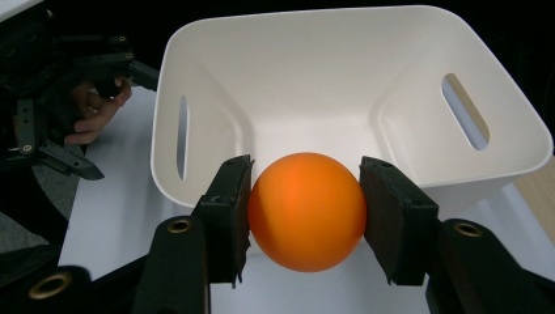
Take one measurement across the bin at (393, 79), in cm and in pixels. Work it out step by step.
Actual size ≈ 26.1 cm
Opposite edges: (156, 106), (530, 104)
Size in pixels = √((530 - 156)² + (106 - 104)²) = 374 px
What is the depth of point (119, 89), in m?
0.290
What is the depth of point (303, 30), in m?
0.269
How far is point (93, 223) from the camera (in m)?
0.304
